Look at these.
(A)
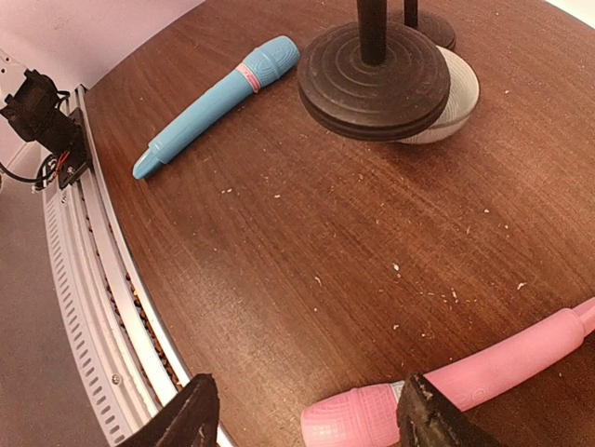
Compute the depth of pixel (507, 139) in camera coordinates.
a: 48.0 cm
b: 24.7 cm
b
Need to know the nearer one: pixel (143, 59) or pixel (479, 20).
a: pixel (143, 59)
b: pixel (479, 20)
b
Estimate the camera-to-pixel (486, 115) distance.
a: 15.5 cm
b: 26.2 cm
b
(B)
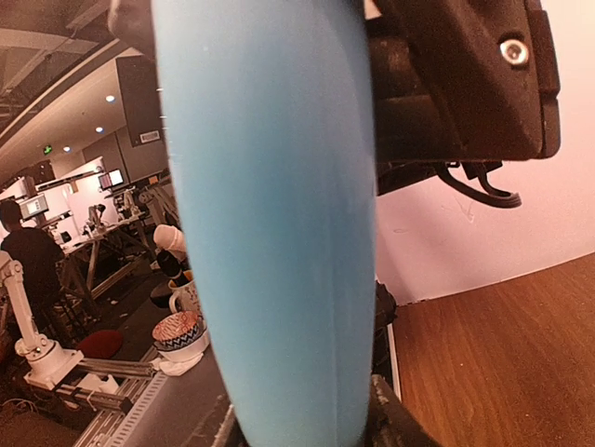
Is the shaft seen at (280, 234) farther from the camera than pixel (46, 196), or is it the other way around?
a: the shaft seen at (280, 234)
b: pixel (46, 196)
b
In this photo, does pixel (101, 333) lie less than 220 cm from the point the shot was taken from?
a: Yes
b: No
a
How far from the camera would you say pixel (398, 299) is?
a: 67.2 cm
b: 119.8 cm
a
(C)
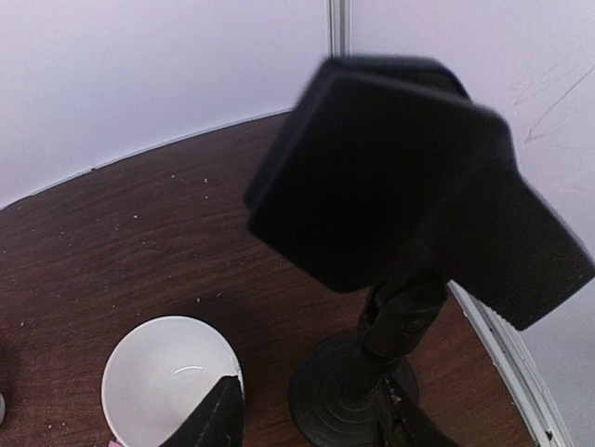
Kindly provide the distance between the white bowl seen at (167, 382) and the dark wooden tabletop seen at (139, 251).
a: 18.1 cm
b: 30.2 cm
a
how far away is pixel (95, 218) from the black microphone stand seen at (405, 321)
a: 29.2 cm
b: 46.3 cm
b
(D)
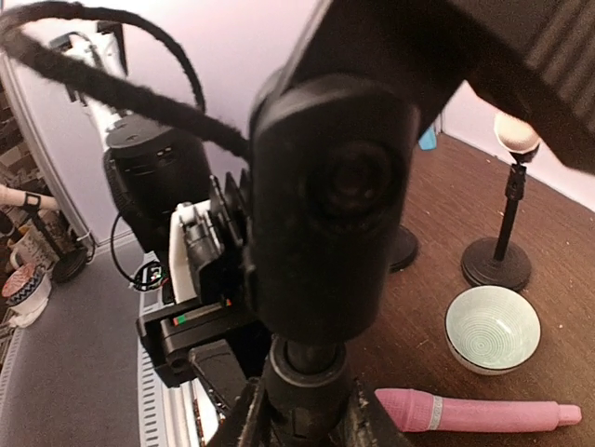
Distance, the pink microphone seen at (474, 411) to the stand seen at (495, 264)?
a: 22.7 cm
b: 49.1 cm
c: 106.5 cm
a
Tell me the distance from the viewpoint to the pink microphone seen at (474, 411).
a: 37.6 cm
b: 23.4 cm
b
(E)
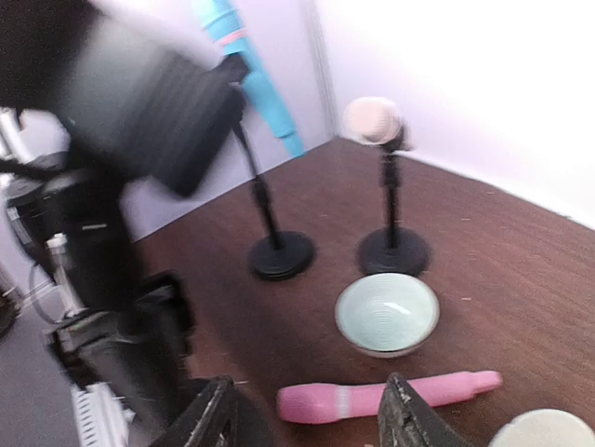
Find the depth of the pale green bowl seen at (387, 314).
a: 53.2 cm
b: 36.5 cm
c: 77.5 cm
b
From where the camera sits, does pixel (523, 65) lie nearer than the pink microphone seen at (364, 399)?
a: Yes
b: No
b
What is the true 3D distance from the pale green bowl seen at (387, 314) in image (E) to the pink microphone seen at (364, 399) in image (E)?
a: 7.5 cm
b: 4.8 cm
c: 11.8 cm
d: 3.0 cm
c
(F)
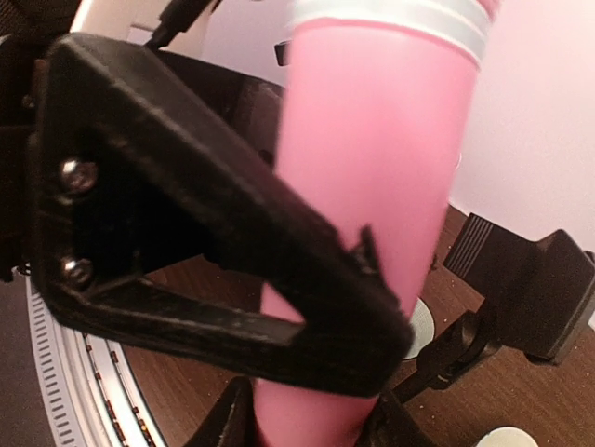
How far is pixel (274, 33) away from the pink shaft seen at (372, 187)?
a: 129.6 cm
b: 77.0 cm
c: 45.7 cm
b
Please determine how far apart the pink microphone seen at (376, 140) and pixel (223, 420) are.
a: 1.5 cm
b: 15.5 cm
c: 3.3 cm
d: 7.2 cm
d
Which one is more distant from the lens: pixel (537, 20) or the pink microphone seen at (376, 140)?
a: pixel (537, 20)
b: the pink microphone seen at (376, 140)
a
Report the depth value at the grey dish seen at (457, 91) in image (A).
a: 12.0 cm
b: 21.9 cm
b
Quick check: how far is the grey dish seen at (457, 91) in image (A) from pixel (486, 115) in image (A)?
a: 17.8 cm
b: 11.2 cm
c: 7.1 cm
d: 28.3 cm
c
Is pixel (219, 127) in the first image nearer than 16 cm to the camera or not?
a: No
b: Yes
a
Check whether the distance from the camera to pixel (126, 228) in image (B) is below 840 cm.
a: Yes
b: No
a
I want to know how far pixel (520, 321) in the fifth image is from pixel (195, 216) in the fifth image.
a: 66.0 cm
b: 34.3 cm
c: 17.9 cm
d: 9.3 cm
a
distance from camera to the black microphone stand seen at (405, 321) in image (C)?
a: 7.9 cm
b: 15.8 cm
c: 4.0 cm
a
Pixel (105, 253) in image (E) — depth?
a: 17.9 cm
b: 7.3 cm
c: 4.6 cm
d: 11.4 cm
d
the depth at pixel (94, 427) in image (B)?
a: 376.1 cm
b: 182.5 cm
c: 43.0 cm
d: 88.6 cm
c
